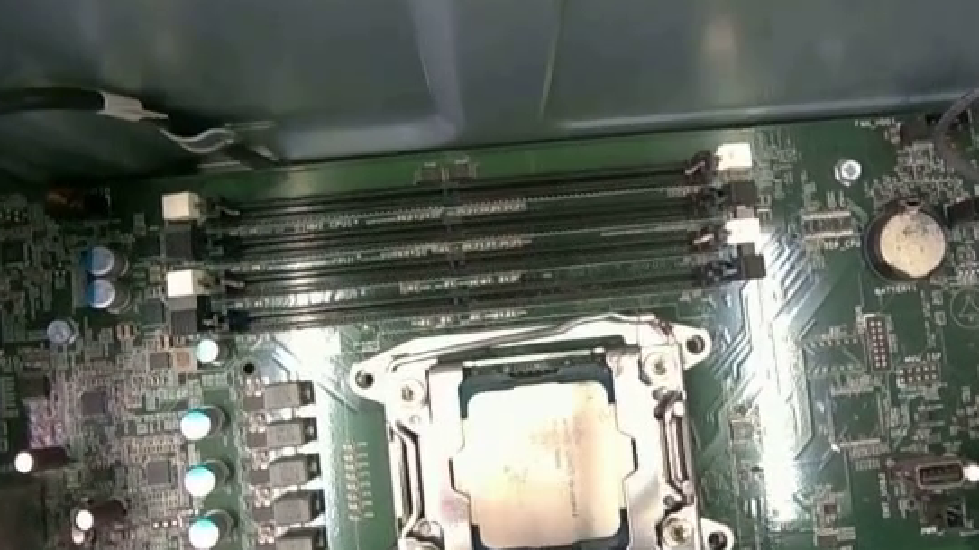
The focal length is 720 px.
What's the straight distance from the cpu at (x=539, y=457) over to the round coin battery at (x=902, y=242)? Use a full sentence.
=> The round coin battery at (x=902, y=242) lies at a distance from the cpu at (x=539, y=457) of about 4.8 inches.
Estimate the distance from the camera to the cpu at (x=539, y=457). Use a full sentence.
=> The photo places the cpu at (x=539, y=457) at a depth of 7.7 inches.
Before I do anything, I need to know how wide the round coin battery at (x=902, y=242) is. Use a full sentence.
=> The real-world width of the round coin battery at (x=902, y=242) is close to 0.9 inches.
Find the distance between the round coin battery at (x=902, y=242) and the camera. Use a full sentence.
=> The range from the camera to the round coin battery at (x=902, y=242) is 8.2 inches.
